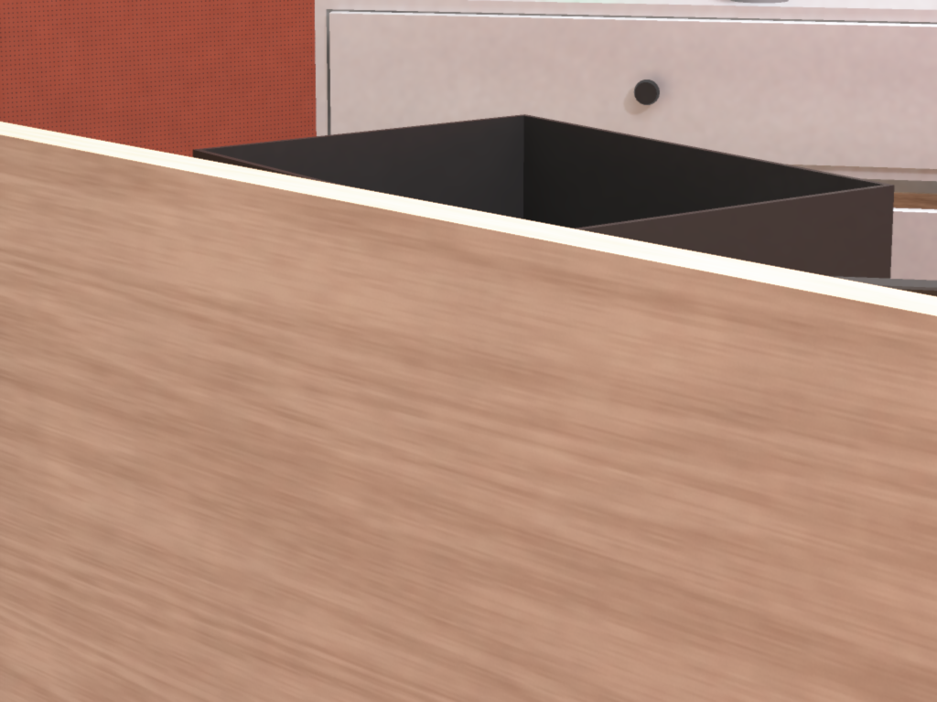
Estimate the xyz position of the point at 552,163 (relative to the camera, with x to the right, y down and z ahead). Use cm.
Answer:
(6.5, -14.6, 191.4)

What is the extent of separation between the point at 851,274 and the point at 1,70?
9.419 feet

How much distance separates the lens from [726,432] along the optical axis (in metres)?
0.742

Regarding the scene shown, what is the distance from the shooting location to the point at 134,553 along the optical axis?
38.50 inches

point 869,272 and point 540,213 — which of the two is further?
point 540,213

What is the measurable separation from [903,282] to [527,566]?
0.457 m

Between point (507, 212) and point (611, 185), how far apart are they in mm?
116

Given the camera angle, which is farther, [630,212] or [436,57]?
[436,57]

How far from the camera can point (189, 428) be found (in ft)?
3.075

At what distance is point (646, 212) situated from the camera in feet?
6.003

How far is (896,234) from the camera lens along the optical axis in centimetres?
247.6

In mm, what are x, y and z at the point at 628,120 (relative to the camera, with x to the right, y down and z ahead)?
(172, -249, 2661)

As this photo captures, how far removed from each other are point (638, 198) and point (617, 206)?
26 mm

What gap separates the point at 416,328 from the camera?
83.5cm

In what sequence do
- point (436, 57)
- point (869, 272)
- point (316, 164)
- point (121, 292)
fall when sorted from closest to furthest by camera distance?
point (121, 292)
point (869, 272)
point (316, 164)
point (436, 57)

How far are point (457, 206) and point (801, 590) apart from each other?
1201 millimetres

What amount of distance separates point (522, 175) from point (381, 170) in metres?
0.136

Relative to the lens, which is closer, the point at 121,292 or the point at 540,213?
the point at 121,292

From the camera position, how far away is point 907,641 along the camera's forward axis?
0.706m

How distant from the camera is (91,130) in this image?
437.1 cm

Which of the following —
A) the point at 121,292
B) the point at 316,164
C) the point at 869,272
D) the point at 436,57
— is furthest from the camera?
the point at 436,57

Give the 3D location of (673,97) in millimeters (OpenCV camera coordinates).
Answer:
(220, -272, 2646)

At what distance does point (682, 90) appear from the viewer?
264.2 cm
